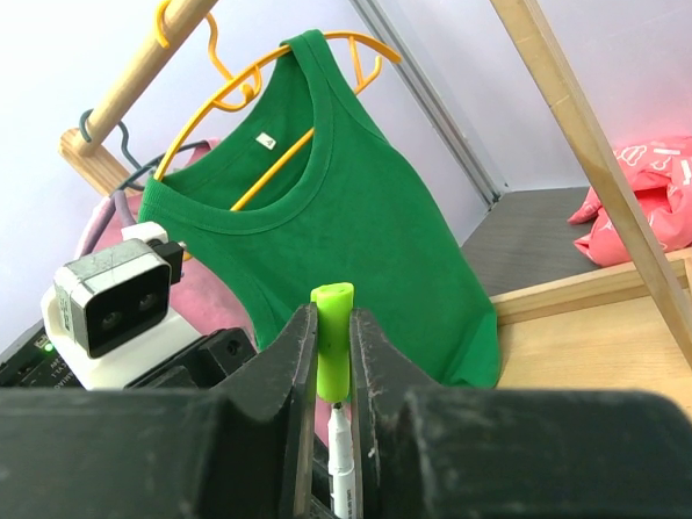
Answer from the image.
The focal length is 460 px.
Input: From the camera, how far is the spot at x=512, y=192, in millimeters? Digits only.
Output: 949
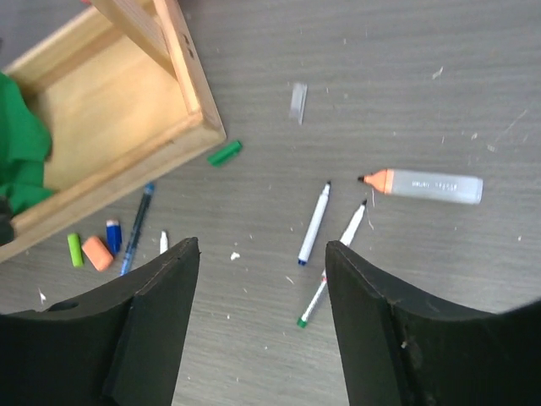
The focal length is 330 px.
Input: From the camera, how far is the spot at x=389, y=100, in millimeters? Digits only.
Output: 330
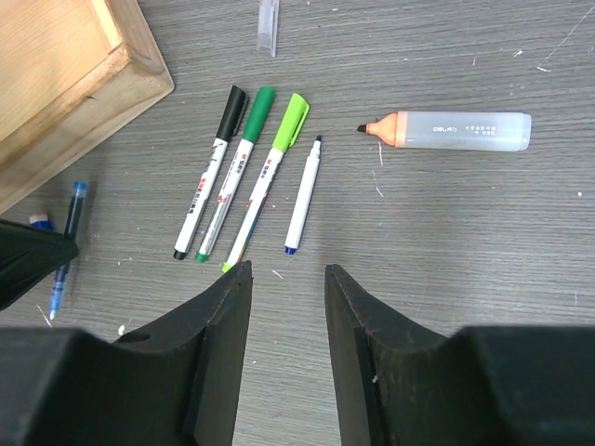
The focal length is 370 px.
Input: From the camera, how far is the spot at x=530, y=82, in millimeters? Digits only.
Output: 228
